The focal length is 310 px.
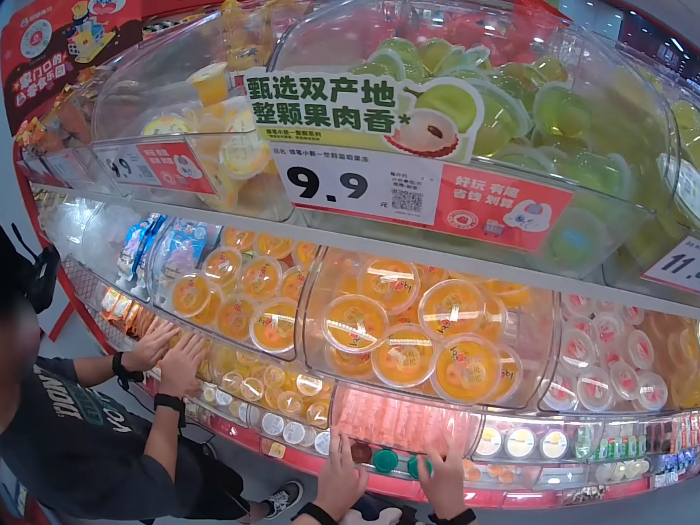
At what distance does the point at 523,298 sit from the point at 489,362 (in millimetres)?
100

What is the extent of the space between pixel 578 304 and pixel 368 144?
0.410 metres

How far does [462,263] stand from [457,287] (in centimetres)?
11.5

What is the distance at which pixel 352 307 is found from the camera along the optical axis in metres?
0.348

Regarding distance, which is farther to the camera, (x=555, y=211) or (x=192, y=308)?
(x=192, y=308)

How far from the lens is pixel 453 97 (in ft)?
0.357

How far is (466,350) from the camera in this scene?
0.287 metres

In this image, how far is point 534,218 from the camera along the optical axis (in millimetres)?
151

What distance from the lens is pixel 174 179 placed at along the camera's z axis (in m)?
0.232

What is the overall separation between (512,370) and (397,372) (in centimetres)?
12.8

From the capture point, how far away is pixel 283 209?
0.256m

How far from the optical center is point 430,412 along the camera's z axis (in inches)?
19.24

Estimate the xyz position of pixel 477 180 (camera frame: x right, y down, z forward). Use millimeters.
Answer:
(64, -42, 143)

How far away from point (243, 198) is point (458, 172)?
178mm

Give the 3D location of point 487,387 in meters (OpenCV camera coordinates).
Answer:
(0.134, 0.127, 0.268)

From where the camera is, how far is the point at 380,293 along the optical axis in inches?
14.29

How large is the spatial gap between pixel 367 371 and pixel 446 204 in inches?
9.15

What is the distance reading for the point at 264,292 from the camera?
434mm

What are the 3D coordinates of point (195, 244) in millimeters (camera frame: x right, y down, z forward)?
(-275, -31, 496)
